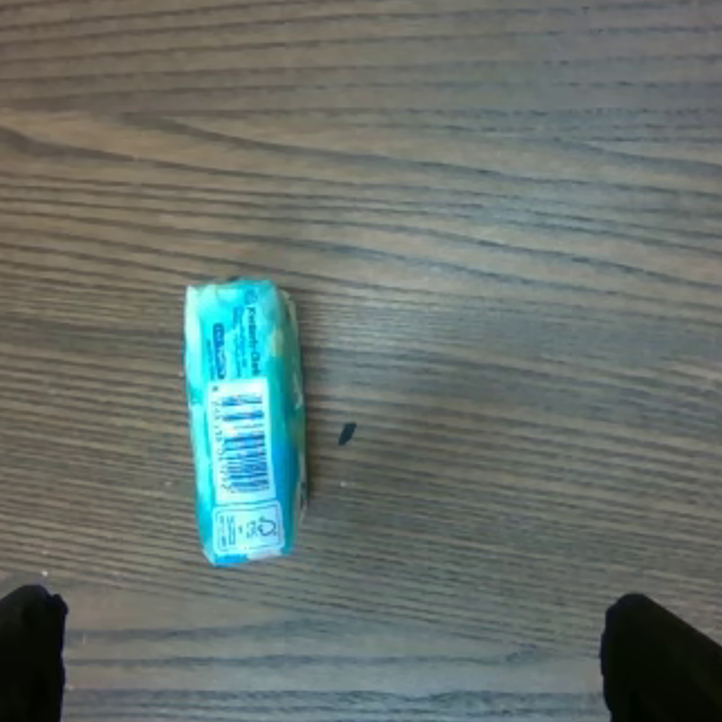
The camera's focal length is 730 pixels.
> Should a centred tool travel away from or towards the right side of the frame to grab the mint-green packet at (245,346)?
Away from.
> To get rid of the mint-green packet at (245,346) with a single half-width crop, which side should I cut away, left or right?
Left.
